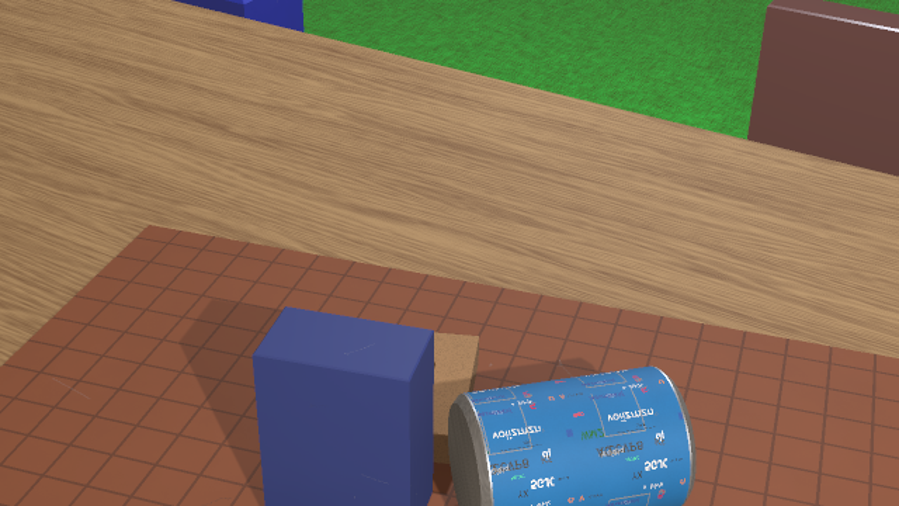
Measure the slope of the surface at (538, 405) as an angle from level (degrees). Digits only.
6
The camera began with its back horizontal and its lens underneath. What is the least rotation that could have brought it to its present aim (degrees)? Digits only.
59
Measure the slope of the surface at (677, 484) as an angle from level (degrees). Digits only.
88
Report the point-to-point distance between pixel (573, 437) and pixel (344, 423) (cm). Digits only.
11.0
